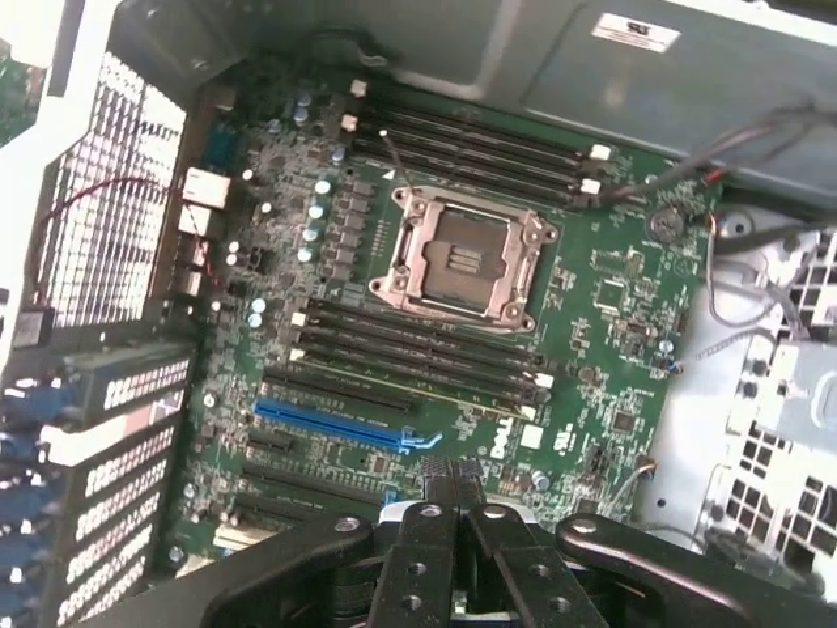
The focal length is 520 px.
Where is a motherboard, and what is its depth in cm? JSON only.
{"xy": [432, 291], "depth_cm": 31.4}
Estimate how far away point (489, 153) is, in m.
0.311
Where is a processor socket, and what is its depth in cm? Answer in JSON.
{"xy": [466, 254], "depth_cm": 31.4}
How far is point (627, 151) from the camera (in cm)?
31.4
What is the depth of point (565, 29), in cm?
21.4
